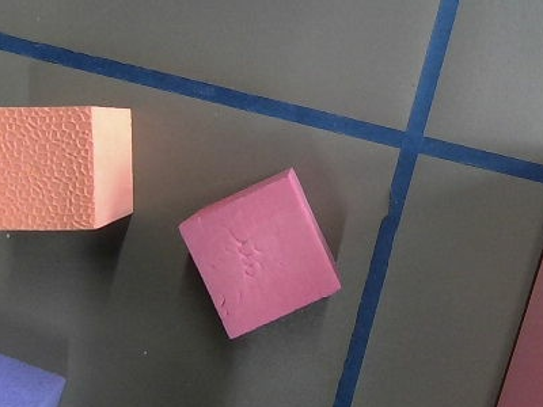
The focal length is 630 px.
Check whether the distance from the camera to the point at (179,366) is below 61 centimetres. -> yep
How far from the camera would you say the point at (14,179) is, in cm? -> 30.7
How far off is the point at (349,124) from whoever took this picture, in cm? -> 35.0
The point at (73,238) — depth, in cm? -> 37.1
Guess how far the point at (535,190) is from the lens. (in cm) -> 34.8
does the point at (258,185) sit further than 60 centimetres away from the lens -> nope
